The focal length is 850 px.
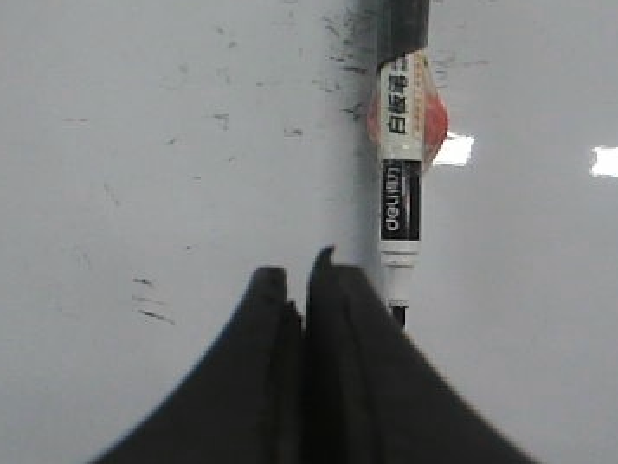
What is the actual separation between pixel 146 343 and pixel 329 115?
0.11 metres

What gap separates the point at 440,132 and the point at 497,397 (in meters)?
0.10

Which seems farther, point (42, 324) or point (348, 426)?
point (42, 324)

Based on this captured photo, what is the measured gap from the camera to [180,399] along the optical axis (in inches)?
3.24

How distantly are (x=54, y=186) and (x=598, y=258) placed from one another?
20.5cm

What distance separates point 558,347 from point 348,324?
0.783 feet

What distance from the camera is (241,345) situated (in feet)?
0.32

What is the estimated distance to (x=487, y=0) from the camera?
1.032 ft

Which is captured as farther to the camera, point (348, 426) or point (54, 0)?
point (54, 0)

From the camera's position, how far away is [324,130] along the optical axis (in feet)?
1.05

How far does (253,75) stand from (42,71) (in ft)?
0.27

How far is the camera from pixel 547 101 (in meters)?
0.32

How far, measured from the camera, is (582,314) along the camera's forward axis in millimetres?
319

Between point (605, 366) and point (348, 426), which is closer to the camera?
point (348, 426)

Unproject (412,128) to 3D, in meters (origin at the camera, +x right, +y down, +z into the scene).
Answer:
(0.036, -0.035, 0.291)

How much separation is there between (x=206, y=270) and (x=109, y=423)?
0.07m

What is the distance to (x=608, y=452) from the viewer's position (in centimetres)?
32.2

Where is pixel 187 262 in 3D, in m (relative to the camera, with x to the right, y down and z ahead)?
(-0.046, 0.011, 0.323)

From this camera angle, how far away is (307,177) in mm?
320

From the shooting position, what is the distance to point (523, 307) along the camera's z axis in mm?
321

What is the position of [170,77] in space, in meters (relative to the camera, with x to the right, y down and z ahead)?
(-0.053, -0.059, 0.320)
